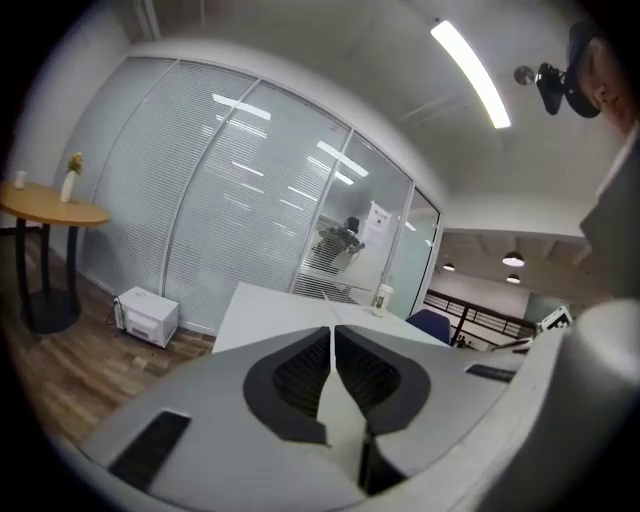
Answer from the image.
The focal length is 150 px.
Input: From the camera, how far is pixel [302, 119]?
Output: Looks like 1102 millimetres.
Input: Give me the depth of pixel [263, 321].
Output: It's about 426 millimetres away.
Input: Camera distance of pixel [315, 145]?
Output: It's about 1192 millimetres away.
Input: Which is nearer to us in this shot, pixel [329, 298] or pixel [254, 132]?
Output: Pixel [254, 132] is nearer.
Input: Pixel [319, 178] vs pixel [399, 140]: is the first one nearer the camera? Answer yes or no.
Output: Yes.
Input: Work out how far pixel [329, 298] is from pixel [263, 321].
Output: Roughly 1104 millimetres in a straight line.
